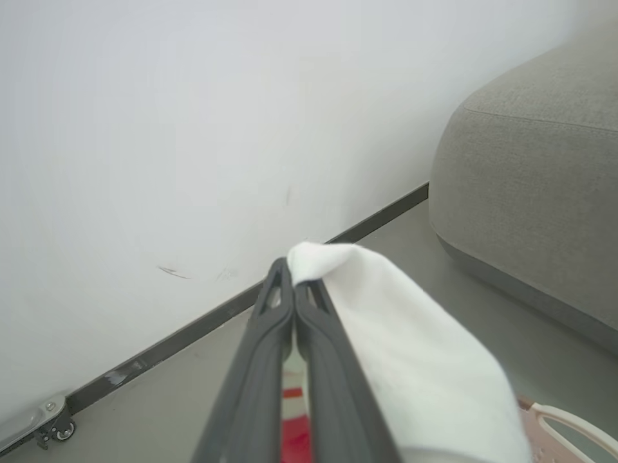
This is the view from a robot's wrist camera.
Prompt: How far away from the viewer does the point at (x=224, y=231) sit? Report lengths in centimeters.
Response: Estimated at 62.5 cm.

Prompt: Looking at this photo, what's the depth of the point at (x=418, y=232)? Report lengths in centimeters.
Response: 77.9 cm.

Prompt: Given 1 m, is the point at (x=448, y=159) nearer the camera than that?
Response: yes

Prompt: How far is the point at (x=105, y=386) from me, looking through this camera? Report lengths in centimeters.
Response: I'd estimate 62.8 cm.

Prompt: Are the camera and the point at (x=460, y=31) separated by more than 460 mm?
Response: yes

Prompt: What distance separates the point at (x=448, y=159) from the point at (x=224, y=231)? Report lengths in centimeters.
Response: Best guess: 42.1 cm.

